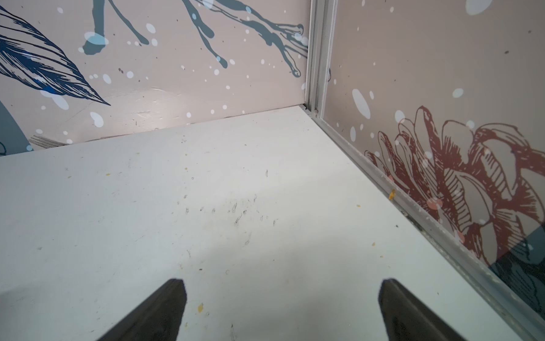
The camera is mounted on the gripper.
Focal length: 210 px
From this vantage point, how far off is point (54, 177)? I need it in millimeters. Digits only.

316

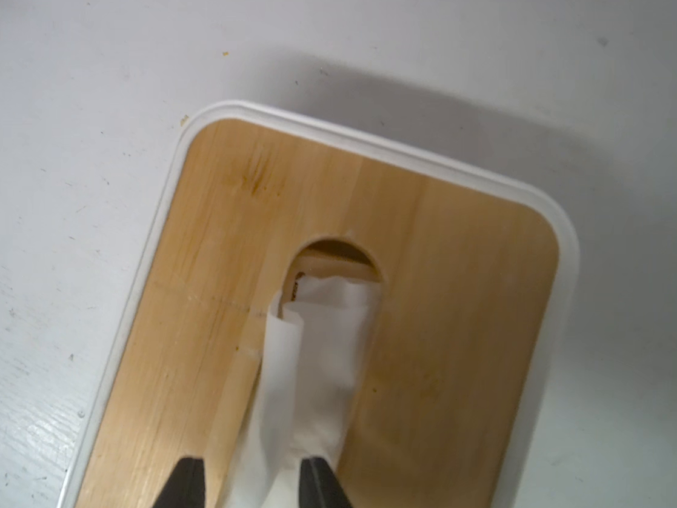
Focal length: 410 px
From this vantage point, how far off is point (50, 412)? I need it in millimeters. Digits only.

166

